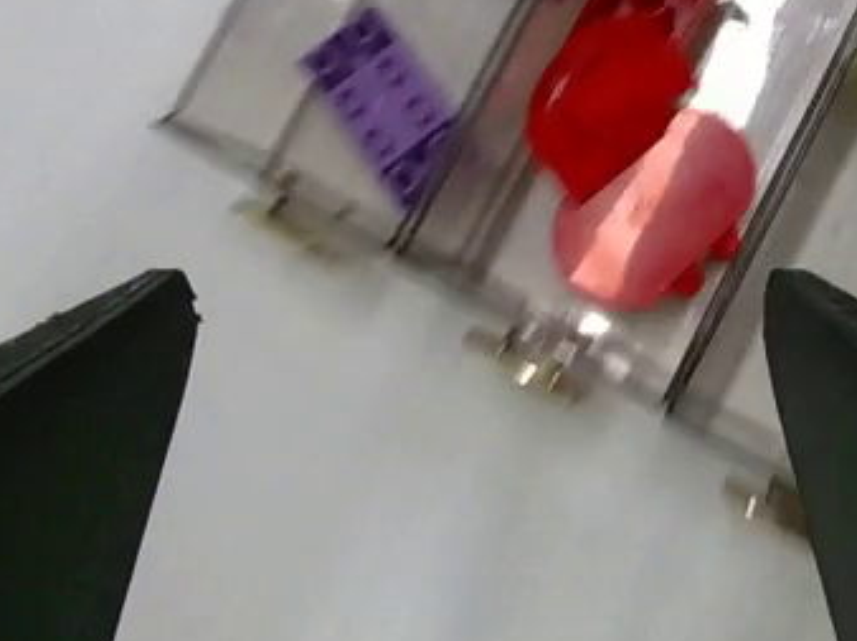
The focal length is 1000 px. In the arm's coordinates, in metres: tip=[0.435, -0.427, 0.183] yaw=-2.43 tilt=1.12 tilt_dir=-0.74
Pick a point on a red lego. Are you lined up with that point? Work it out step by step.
Red lego: pixel (612, 87)
Where the gripper would land if lowered straight down: (616, 348)
Gap right in the picture ≈ 0.006 m
Gap up in the picture ≈ 0.071 m
Picture right, in the arm's axes = (cos(yaw), sin(yaw)) = (cos(-2.43), sin(-2.43)) = (-0.757, -0.653)
Picture up, in the arm's axes = (-sin(yaw), cos(yaw)) = (0.653, -0.757)
Move = gap right * picture right + gap up * picture up = 0.006 * (-0.757, -0.653) + 0.071 * (0.653, -0.757) = (0.042, -0.058) m
Target = tip + move = (0.435, -0.427) + (0.042, -0.058) = (0.477, -0.485) m
Length of the move = sqrt(0.042^2 + (-0.058)^2) = 0.072 m
Lined up (within 0.02 m)? 0.072 >= 0.02, so no
